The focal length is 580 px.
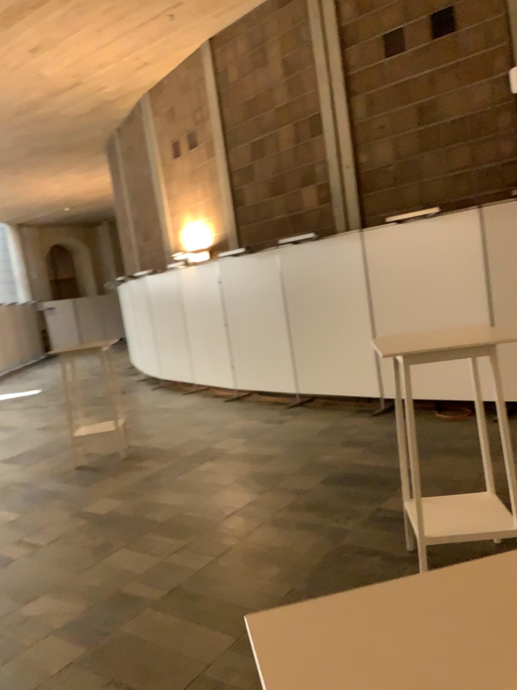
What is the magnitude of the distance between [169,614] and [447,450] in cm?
259

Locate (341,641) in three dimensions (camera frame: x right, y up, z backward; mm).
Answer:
(92, -328, -626)

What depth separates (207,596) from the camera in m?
2.96

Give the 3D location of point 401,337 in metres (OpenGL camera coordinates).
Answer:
(0.71, 0.00, -2.86)

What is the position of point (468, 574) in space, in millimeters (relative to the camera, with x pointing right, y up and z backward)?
(263, -294, -721)

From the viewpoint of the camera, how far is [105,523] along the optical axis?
410 cm

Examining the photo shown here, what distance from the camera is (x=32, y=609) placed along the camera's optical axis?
10.1 ft

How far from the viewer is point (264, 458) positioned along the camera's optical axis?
4984 millimetres

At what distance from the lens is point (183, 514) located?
4043mm

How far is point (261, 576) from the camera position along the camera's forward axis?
122 inches

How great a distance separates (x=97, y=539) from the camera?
385cm

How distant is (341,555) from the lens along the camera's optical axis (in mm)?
3182

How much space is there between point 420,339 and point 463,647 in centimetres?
232

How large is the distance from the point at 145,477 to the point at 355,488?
1.86m

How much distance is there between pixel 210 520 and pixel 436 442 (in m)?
2.03

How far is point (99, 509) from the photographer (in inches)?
172
